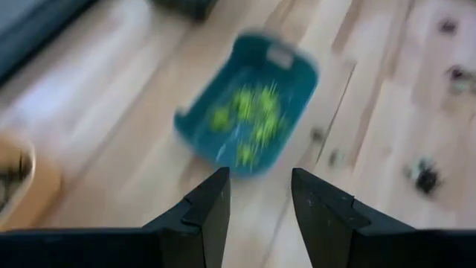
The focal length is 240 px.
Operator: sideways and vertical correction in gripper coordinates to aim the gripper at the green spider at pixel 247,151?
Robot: 0.3 cm to the left and 5.4 cm down
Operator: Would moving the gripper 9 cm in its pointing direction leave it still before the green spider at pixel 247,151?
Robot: yes
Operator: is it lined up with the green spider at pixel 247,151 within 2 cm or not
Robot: no
